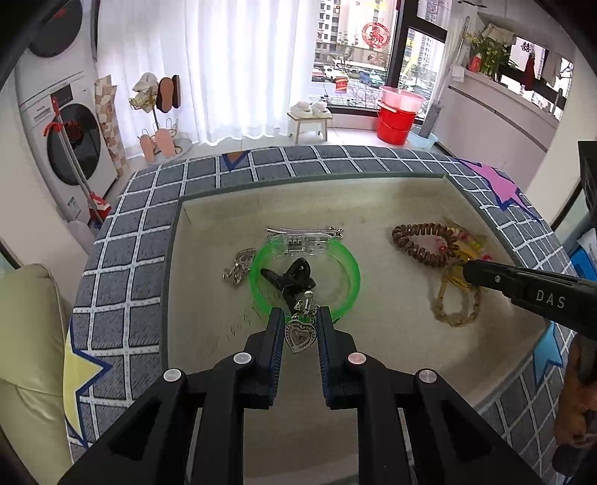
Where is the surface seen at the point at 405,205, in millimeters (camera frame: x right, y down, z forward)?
(112, -53, 227)

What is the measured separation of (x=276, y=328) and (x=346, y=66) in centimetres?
198.2

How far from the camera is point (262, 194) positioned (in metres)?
0.189

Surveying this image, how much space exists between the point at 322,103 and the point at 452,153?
46.55 inches

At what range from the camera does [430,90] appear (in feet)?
4.808

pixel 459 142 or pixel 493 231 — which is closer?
pixel 493 231

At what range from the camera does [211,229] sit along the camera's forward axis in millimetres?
190

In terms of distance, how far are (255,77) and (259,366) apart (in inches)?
66.17

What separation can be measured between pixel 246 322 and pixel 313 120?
1567mm

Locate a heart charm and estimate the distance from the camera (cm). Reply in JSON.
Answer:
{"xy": [298, 338], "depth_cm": 12.8}

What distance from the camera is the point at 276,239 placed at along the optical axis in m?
0.170

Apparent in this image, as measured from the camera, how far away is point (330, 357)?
3.15 inches

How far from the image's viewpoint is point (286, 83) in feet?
4.150

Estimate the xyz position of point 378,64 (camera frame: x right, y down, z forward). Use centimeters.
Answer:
(63.7, -156.7, 132.4)

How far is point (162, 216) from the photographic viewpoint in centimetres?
20.3

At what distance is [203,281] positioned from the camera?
0.158 meters

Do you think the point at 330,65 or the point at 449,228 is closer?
the point at 449,228
